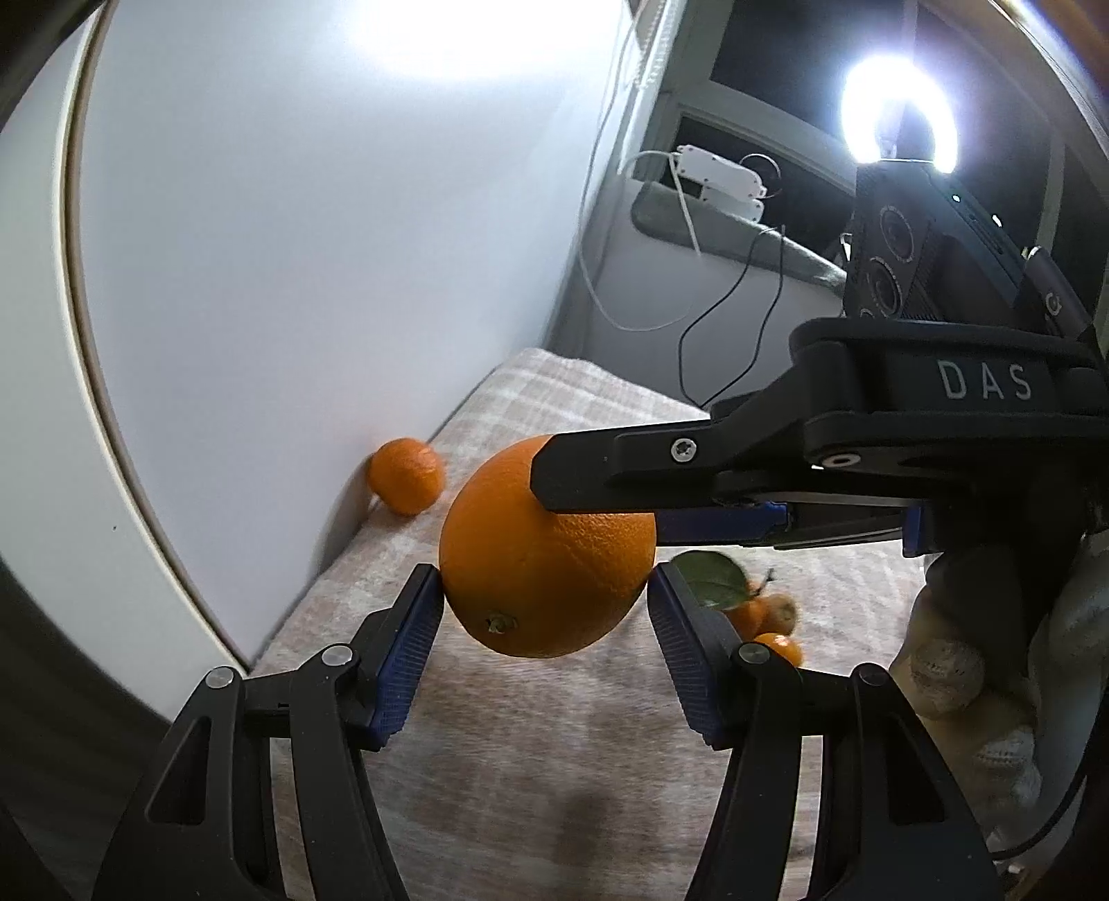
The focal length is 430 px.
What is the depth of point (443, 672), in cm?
14.6
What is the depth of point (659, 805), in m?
0.116
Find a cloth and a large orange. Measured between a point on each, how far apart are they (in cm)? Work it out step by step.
Cloth: at (563, 777), depth: about 12.2 cm
Large orange: at (537, 583), depth: about 9.9 cm
Gap in the image plane: about 8.4 cm
Depth gap = 12.2 - 9.9 = 2.3 cm
Distance = sqrt(gap in the image plane^2 + depth gap^2) = sqrt(8.4^2 + 2.3^2) = 8.7 cm
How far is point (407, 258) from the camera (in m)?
0.165
